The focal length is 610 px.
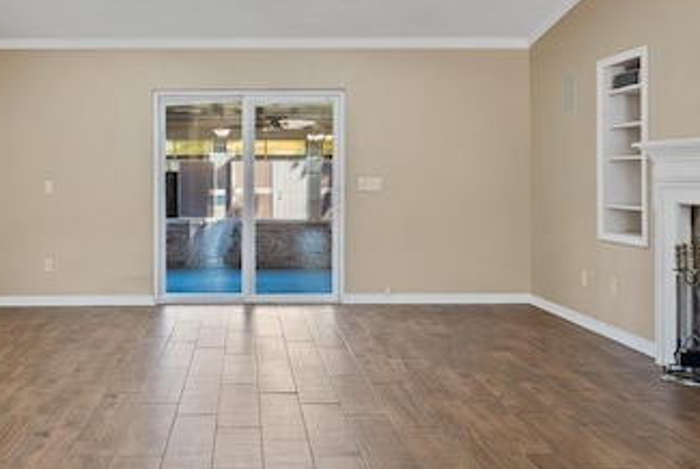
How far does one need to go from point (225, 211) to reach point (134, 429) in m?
3.20

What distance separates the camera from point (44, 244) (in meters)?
5.52

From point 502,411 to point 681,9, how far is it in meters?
2.74

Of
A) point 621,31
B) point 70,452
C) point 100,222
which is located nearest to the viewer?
point 70,452

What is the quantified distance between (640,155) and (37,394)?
4.42 m

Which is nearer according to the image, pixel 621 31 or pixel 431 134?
pixel 621 31

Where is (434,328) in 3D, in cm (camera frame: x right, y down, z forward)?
(64, 74, 524)

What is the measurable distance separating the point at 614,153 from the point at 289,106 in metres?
2.81

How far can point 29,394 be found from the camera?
3.28 metres

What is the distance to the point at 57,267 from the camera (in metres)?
5.57

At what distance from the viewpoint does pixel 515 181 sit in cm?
624

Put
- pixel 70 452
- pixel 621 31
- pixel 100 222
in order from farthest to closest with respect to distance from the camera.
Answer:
pixel 100 222, pixel 621 31, pixel 70 452

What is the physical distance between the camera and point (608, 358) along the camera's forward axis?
14.8ft

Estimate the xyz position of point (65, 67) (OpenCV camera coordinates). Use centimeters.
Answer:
(-273, -160, 540)

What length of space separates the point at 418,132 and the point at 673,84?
229 cm

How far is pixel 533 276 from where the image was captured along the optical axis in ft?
20.5

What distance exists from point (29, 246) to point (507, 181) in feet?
15.3

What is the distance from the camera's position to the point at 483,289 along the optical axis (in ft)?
20.6

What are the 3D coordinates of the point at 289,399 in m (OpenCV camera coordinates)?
(-0.35, 0.89, 3.44)

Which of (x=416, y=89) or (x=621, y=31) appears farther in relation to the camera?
(x=416, y=89)

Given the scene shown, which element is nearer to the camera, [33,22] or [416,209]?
[33,22]

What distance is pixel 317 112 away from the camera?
597 centimetres

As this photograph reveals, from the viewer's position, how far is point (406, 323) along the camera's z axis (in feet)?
17.6
